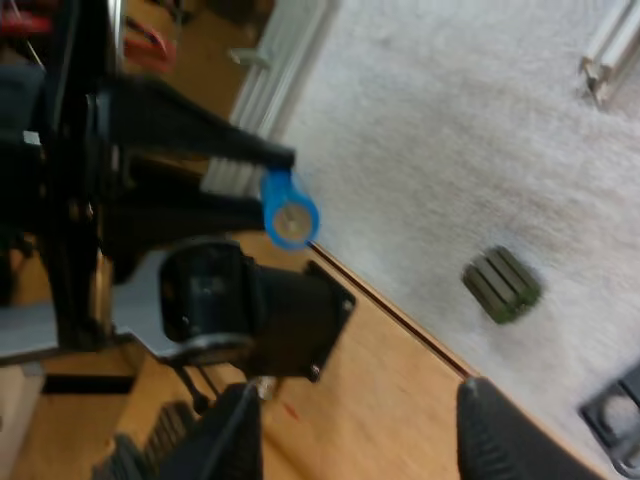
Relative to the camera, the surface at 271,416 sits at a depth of 24.2 inches.
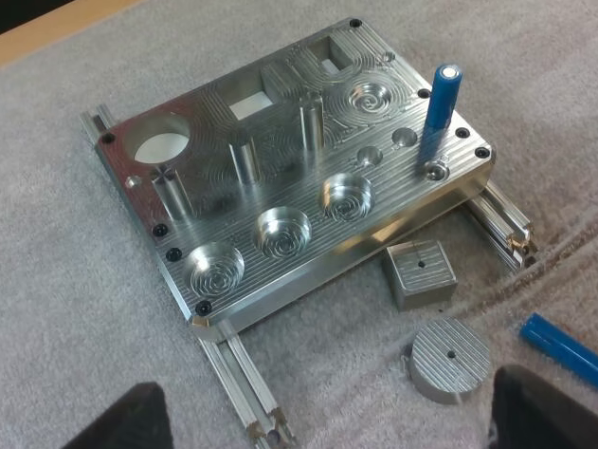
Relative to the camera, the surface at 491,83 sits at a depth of 20.5 inches.
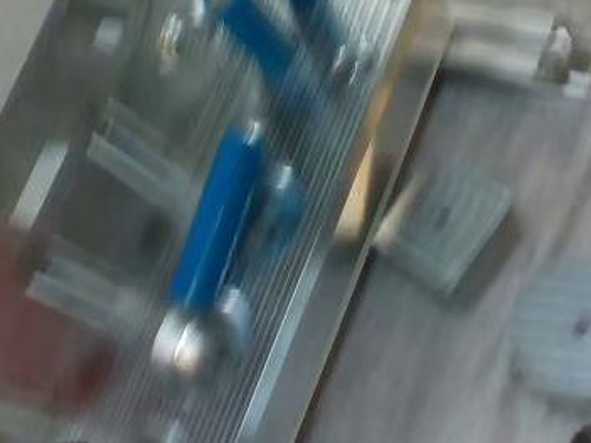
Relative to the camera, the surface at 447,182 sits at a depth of 15.5 inches.
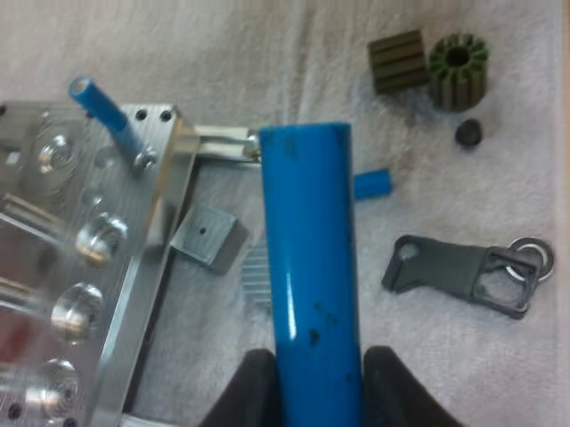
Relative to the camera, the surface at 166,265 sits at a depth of 17.0 inches.
